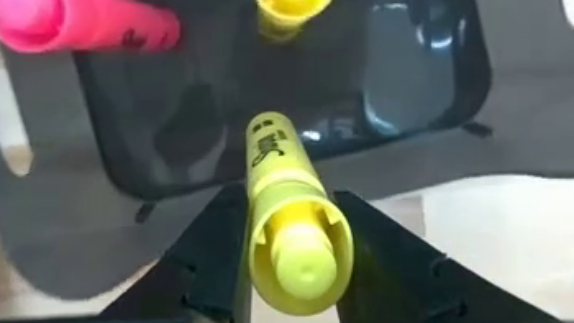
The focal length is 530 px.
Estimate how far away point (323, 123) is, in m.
0.23
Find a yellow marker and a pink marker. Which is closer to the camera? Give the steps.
Yellow marker: pixel (300, 240), depth: about 8.3 cm
Pink marker: pixel (53, 15), depth: about 11.3 cm
Comparison: 8.3 < 11.3
Closer: yellow marker
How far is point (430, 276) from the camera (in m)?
0.07
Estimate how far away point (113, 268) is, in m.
0.24
